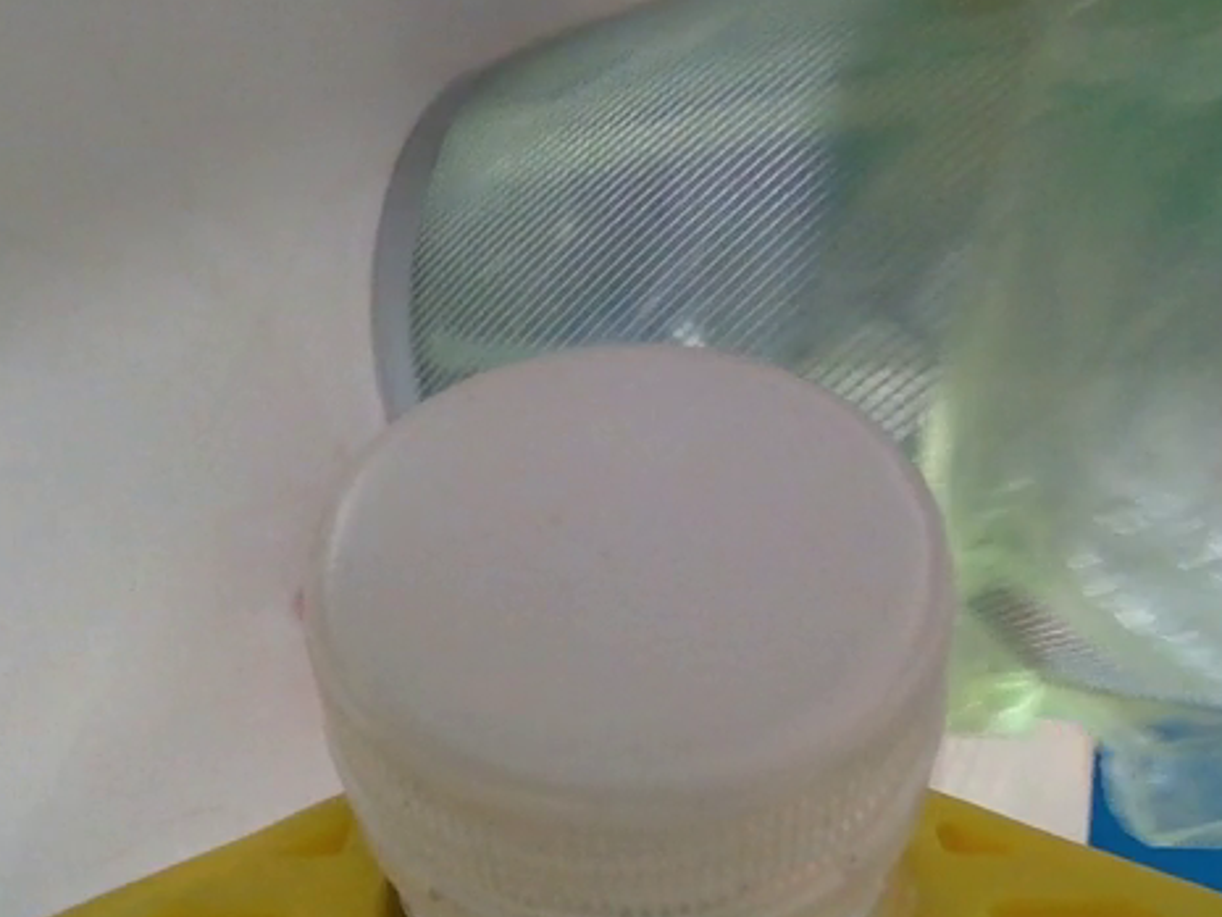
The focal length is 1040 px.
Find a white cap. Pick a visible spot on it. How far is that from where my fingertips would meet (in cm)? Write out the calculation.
Where the fingertips would meet: at (649, 845), depth ≈ 9.4 cm
White cap: at (634, 600), depth ≈ 5.6 cm
Forward = object depth - fingertip depth = 5.6 - 9.4 = -3.8 cm
Right of the fingertips ≈ -0.1 cm
Down from the fingertips ≈ -2.7 cm
Distance = sqrt(forward^2 + right^2 + down^2) = sqrt((-3.8)^2 + (-0.1)^2 + (-2.7)^2) = 4.7 cm
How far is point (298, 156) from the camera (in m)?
0.298
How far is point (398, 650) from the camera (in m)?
0.054
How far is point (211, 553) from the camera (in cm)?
27.3
